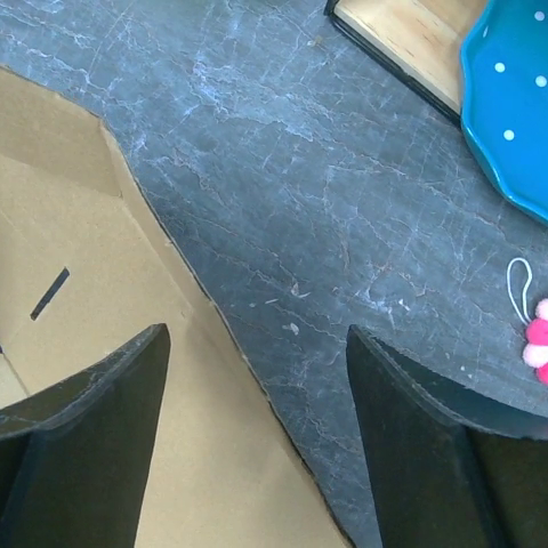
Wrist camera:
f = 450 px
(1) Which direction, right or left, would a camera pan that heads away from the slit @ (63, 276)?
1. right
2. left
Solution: 1
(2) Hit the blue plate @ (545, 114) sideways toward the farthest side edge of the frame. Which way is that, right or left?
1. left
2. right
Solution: 1
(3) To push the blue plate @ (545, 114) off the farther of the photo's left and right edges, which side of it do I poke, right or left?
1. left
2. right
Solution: 2
